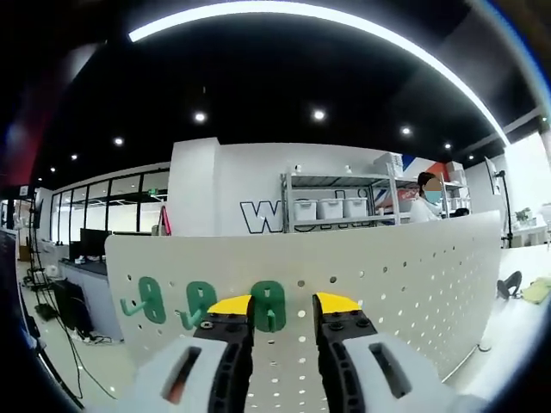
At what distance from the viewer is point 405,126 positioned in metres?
2.465

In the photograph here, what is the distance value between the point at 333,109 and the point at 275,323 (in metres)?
2.889

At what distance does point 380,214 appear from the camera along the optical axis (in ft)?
7.220

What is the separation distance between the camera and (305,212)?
6.784 ft

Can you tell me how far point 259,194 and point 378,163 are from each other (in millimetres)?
1944

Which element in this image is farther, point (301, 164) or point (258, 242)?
point (301, 164)

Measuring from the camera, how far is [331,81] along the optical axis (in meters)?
1.918

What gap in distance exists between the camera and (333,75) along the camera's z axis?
181.8cm

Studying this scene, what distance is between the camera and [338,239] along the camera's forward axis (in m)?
0.136

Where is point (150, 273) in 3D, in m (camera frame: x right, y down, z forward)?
(-0.110, 0.053, 0.118)

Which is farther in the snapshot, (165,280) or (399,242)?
(399,242)

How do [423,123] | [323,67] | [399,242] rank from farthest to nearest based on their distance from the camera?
[423,123], [323,67], [399,242]

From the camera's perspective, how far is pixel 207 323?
7.6 cm

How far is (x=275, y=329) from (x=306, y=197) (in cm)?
260.8

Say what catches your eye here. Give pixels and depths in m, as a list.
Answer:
- pegboard [413,275]: 0.138 m

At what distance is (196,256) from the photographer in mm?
124

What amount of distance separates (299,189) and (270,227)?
2.294 feet

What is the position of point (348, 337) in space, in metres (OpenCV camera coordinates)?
(0.028, 0.052, 0.057)
